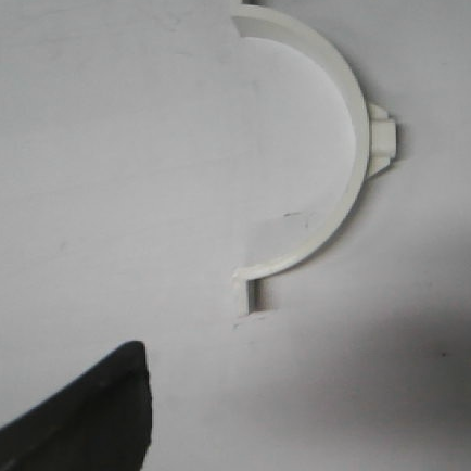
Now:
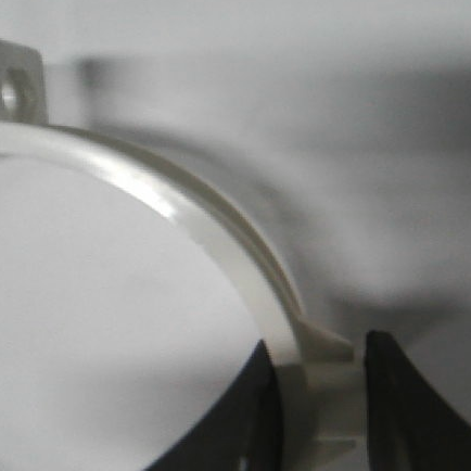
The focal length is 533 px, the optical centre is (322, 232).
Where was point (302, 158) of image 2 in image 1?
out of view
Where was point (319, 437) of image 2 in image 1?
moved
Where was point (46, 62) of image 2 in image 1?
out of view
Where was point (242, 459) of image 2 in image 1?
on the gripper
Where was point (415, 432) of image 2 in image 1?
on the gripper
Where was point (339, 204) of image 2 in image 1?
out of view
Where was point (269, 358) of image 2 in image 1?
on the gripper
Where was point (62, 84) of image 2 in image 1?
out of view
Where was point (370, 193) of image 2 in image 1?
out of view
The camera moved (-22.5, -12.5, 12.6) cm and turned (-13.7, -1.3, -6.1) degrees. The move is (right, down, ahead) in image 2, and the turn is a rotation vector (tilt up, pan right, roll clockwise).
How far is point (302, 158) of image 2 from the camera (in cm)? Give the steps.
Match in image 1: out of view, so can't triangulate
Depth ≈ 12.5 cm
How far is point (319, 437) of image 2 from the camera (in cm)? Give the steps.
Match in image 1: it moved, so can't triangulate
Depth ≈ 10.5 cm
